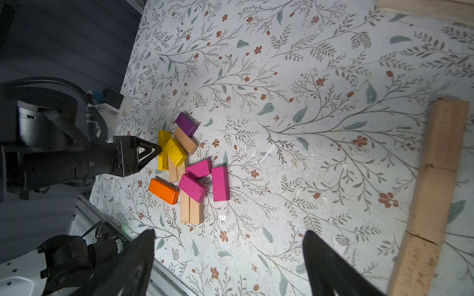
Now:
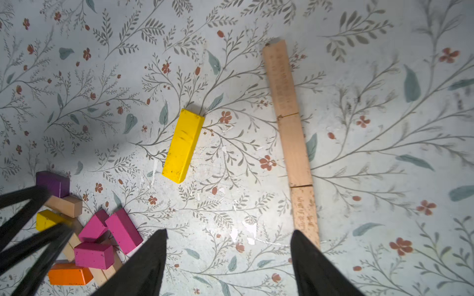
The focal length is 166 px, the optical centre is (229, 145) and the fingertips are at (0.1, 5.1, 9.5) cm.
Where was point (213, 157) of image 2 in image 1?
[329, 167]
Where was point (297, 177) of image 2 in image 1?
[423, 229]
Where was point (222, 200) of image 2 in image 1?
[320, 207]
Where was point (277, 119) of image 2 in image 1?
[423, 166]
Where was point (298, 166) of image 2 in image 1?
[431, 219]
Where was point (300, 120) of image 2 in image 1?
[454, 179]
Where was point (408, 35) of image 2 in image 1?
out of view
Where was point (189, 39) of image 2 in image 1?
[354, 68]
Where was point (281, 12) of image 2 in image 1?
[471, 77]
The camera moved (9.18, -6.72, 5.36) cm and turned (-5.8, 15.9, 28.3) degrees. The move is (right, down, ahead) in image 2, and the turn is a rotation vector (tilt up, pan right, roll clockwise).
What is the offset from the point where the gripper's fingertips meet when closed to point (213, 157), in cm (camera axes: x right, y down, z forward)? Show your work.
Same point in image 1: (329, 167)
Lens distortion: small
Without the rotation = (329, 167) rotated by (5.8, -15.9, -28.3) degrees = (271, 115)
Shift in x = 271 - 213 = 58 px
Pixels from centre = 271 - 229 = 42 px
Depth = (focal length × move right - pixels from centre × move ahead) / shift = (166 × 9.18 - 42 × 5.36) / 58 = (1523.88 - 225.12) / 58 = 1298.76 / 58 = 22.4 cm
Right of the camera = (x - centre x) × depth / focal length = (213 - 229) × 22.4 / 166 = -2.2 cm
Down from the camera = (y - centre y) × depth / focal length = (157 - 145) × 22.4 / 166 = 1.6 cm
From the fingertips = (right, down, depth) - fingertips = (-2.2, 1.6, 22.4) - (0.1, 5.1, 9.5) = (-2.3, -3.5, 12.9) cm
Between the fingers? no
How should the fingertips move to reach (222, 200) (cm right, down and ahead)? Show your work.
Same point in image 1: (320, 207)
Lens distortion: small
Without the rotation = (320, 207) rotated by (5.8, -15.9, -28.3) degrees = (279, 150)
Shift in x = 279 - 222 = 57 px
Pixels from centre = 279 - 229 = 50 px
Depth = (focal length × move right - pixels from centre × move ahead) / shift = (166 × 9.18 - 50 × 5.36) / 57 = (1523.88 - 268) / 57 = 1255.88 / 57 = 22.0 cm
Right of the camera ≈ -0.9 cm
Down from the camera ≈ 6.8 cm
From the fingertips = (right, down, depth) - fingertips = (-0.9, 6.8, 22.0) - (0.1, 5.1, 9.5) = (-1.0, 1.7, 12.5) cm
Between the fingers? no
